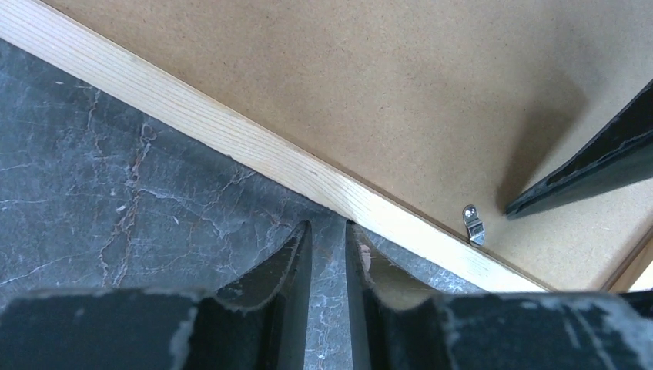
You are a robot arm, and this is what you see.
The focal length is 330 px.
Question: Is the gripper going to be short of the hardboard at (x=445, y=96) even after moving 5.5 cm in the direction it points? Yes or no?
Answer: no

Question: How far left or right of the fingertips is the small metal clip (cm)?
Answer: right by 7.3 cm

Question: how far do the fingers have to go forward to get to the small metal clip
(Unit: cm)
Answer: 0.8 cm

